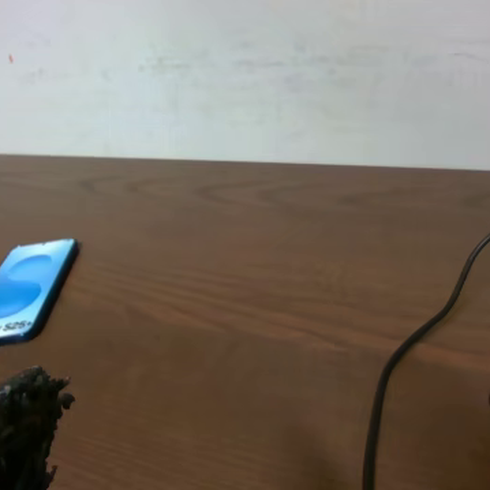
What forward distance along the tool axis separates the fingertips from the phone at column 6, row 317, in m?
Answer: Roughly 0.250 meters
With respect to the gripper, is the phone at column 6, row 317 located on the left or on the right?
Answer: Left
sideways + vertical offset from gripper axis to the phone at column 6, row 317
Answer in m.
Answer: Left 0.229 meters; down 0.149 meters
